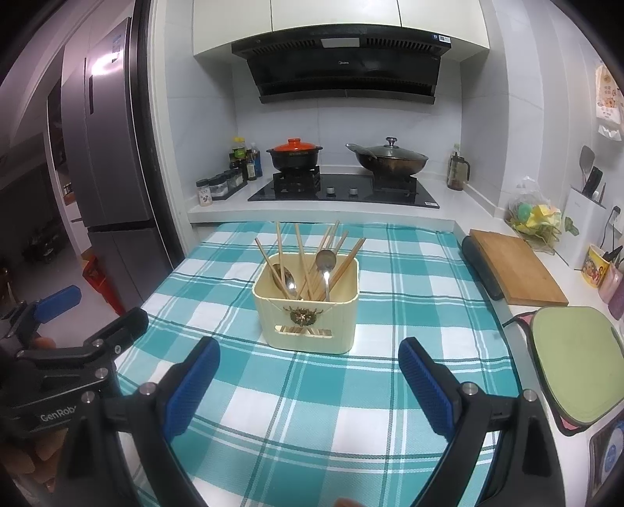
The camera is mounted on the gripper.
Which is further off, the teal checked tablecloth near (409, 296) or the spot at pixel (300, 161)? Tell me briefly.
My answer is the spot at pixel (300, 161).

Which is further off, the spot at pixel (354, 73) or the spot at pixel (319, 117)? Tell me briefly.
My answer is the spot at pixel (319, 117).

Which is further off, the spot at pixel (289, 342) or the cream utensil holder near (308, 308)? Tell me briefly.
My answer is the spot at pixel (289, 342).

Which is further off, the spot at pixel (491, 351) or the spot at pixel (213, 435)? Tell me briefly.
My answer is the spot at pixel (491, 351).

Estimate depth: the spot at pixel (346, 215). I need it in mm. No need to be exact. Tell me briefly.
Approximately 762mm.

